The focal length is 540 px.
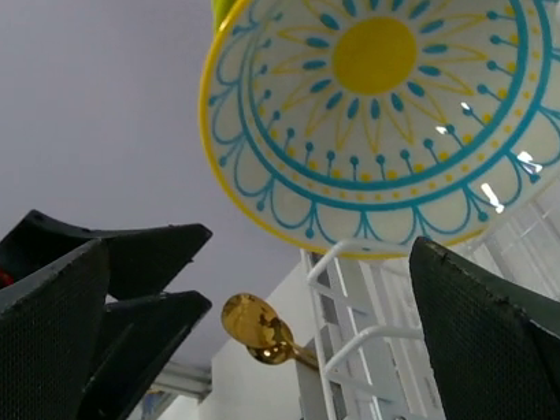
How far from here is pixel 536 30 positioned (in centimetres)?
16.9

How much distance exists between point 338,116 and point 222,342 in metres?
0.684

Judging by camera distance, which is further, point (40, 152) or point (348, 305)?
point (40, 152)

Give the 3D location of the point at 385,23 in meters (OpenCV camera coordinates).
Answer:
(0.037, -0.066, 0.186)

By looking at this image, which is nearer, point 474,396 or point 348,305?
point 474,396

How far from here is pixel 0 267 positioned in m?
0.314

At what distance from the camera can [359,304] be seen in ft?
1.637

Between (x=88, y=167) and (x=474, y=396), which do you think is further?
(x=88, y=167)

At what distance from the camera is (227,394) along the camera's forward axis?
781 millimetres

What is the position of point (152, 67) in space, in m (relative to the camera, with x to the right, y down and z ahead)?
(-0.125, -0.140, 0.519)

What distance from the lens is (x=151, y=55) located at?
1.673 feet

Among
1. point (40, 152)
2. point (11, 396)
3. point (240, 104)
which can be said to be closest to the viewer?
point (11, 396)

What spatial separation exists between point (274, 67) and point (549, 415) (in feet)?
0.465

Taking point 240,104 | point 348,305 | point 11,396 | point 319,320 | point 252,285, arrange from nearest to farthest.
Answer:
point 11,396, point 240,104, point 319,320, point 348,305, point 252,285

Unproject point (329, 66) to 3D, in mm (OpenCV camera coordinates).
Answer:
(18, -53, 196)

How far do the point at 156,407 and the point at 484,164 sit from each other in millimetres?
925

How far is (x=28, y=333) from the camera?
0.316ft

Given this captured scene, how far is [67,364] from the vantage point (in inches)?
4.57

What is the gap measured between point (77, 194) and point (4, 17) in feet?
0.708

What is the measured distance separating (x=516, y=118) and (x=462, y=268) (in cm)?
9.7

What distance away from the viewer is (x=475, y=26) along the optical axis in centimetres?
18.4

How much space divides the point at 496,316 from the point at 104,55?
48.7 centimetres

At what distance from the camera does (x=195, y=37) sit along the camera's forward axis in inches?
19.79
